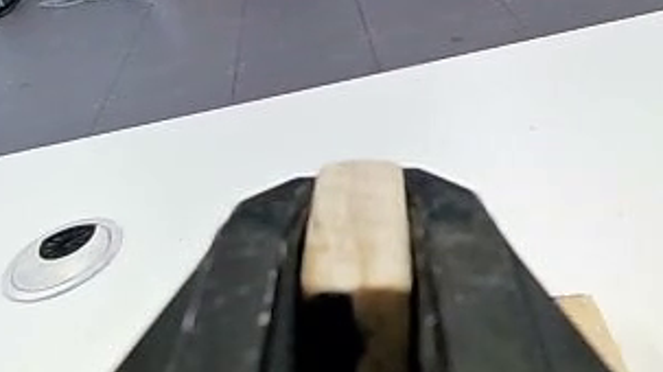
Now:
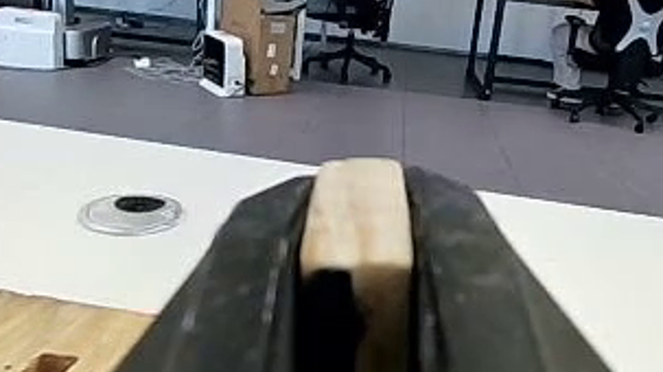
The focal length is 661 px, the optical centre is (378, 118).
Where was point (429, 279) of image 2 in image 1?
on the gripper
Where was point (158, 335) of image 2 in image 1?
on the gripper
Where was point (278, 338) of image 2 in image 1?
on the gripper
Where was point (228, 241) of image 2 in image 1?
on the gripper
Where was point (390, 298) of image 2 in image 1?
on the gripper
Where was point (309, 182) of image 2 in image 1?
on the gripper
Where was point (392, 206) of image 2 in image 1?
on the gripper
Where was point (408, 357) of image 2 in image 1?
on the gripper
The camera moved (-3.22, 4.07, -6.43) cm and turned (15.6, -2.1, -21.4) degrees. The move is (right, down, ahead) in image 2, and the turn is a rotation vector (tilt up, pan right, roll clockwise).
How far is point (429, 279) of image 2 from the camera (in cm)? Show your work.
Same point in image 1: it moves with the camera, so can't triangulate
Depth by eye ≈ 7.0 cm
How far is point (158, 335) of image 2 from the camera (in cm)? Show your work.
Same point in image 1: it moves with the camera, so can't triangulate
Depth by eye ≈ 6.5 cm
